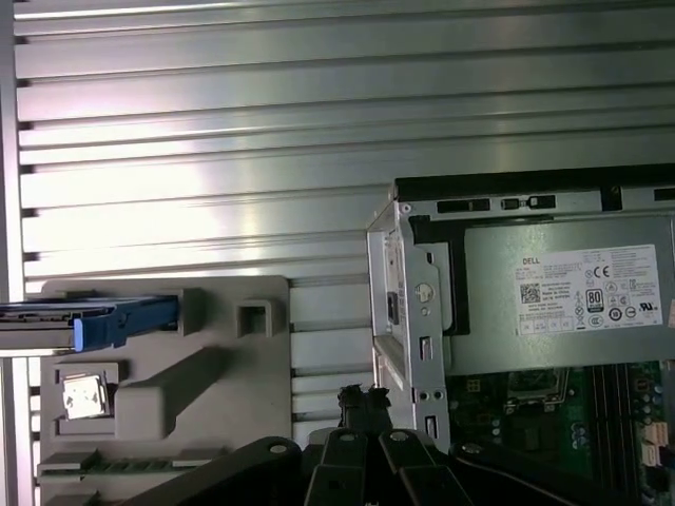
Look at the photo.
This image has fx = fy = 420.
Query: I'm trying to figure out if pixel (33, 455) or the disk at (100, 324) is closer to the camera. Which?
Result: That would be the disk at (100, 324).
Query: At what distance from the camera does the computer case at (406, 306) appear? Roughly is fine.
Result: About 201 millimeters.
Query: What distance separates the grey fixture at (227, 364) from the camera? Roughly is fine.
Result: Looks like 360 millimeters.
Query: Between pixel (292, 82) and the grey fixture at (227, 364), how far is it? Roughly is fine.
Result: roughly 257 millimeters
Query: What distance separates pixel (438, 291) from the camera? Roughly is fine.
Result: Looks like 200 millimeters.
